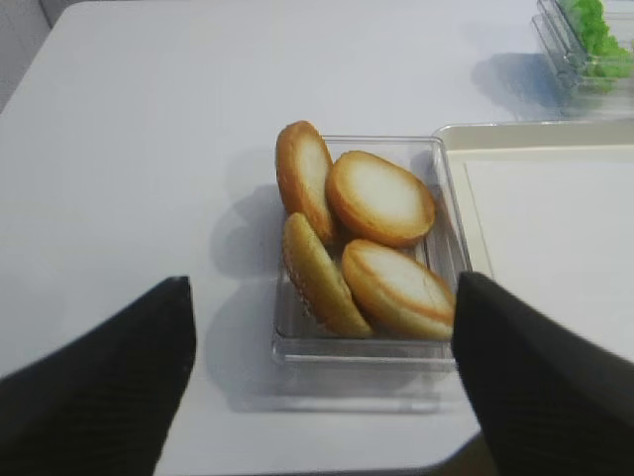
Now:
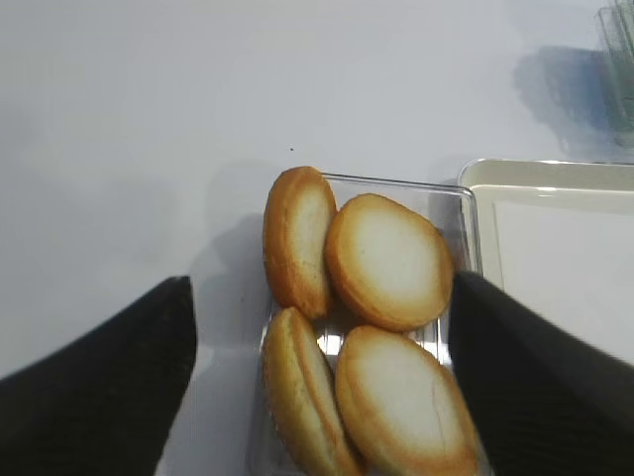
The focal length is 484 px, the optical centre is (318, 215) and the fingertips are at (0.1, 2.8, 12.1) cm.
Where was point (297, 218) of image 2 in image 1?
[302, 154]
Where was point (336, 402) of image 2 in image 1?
[343, 275]
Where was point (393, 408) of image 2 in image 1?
[390, 278]
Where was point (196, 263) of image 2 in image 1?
[221, 221]
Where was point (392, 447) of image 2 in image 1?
[391, 294]
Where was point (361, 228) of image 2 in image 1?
[354, 171]
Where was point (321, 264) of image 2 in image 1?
[324, 198]
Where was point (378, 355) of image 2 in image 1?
[376, 252]
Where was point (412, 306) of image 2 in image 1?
[401, 224]
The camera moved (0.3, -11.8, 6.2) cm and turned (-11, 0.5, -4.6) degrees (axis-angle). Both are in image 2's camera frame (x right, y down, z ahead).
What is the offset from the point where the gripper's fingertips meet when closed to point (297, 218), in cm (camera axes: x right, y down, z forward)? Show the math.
In image 1: (302, 154)
Lens distortion: small
Without the rotation = (302, 154) rotated by (11, -0.5, 4.6) degrees = (306, 55)
Disparity in y = 55 − 218 = -163 px
Pixels from centre = 55 − 215 = -160 px
Depth = (focal length × move down − pixels from centre × move ahead) ÷ disparity = (484 × (-11.8) − (-160) × 6.2) ÷ (-163) = (-5711.2 − (-992)) ÷ (-163) = -4719.2 ÷ (-163) = 29.0 cm
Right of the camera = (x − centre x) × depth ÷ focal length = (297 − 318) × 29.0 ÷ 484 = -1.3 cm
Down from the camera = (y − centre y) × depth ÷ focal length = (218 − 215) × 29.0 ÷ 484 = 0.2 cm
From the fingertips = (right, down, depth) − fingertips = (-1.3, 0.2, 29.0) − (0.1, 2.8, 12.1) = (-1.4, -2.6, 16.9) cm
Is that point where the fingertips would close? no
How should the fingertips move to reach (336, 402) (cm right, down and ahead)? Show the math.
In image 1: (343, 275)
Lens distortion: small
Without the rotation = (343, 275) rotated by (11, -0.5, 4.6) degrees = (337, 183)
Disparity in y = 183 − 402 = -219 px
Pixels from centre = 183 − 215 = -32 px
Depth = (focal length × move down − pixels from centre × move ahead) ÷ disparity = (484 × (-11.8) − (-32) × 6.2) ÷ (-219) = (-5711.2 − (-198.4)) ÷ (-219) = -5512.8 ÷ (-219) = 25.2 cm
Right of the camera = (x − centre x) × depth ÷ focal length = (336 − 318) × 25.2 ÷ 484 = 0.9 cm
Down from the camera = (y − centre y) × depth ÷ focal length = (402 − 215) × 25.2 ÷ 484 = 9.7 cm
From the fingertips = (right, down, depth) − fingertips = (0.9, 9.7, 25.2) − (0.1, 2.8, 12.1) = (0.8, 6.9, 13.1) cm
Is that point where the fingertips would close? no
